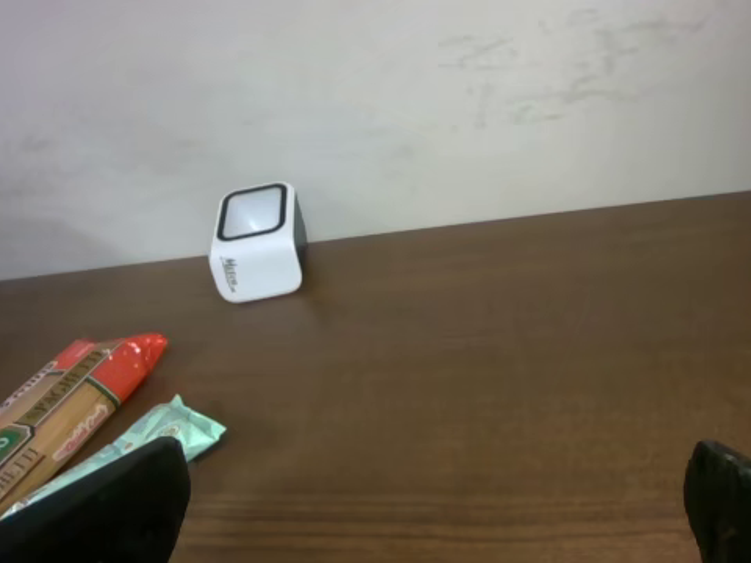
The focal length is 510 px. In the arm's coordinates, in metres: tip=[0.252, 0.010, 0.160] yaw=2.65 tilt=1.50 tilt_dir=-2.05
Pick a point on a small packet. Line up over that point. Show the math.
Small packet: pixel (172, 421)
Spot straight below the gripper: below the image
Error right in the image: about -0.196 m
Error up in the image: about 0.176 m
Image right, in the arm's axes = (cos(yaw), sin(yaw)) = (cos(2.65), sin(2.65)) = (-0.882, 0.472)
Image up, in the arm's axes = (-sin(yaw), cos(yaw)) = (-0.472, -0.882)
Move = error right * image right + error up * image up = -0.196 * (-0.882, 0.472) + 0.176 * (-0.472, -0.882) = (0.090, -0.248) m
Goal = tip + move = (0.252, 0.010) + (0.090, -0.248) = (0.342, -0.238) m
Distance to move = sqrt(0.090^2 + (-0.248)^2) = 0.264 m
Lined up before moving (within 0.02 m)? 0.264 >= 0.02, so no
